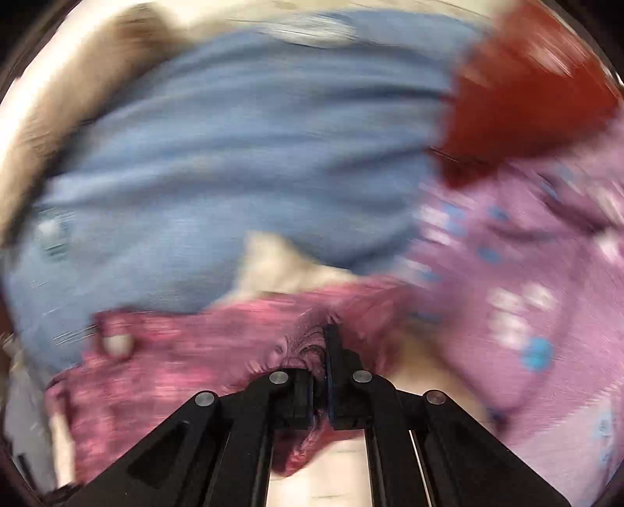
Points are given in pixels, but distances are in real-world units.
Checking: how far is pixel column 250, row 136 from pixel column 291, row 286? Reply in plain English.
The vector from pixel column 250, row 136 to pixel column 291, row 286 has a length of 18.7 cm.
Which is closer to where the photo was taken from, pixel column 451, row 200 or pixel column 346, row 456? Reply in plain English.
Between pixel column 451, row 200 and pixel column 346, row 456, the lens is nearest to pixel column 346, row 456.
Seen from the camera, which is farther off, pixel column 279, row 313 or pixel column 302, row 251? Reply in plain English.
Of pixel column 279, row 313 and pixel column 302, row 251, the more distant from the viewpoint is pixel column 302, row 251.
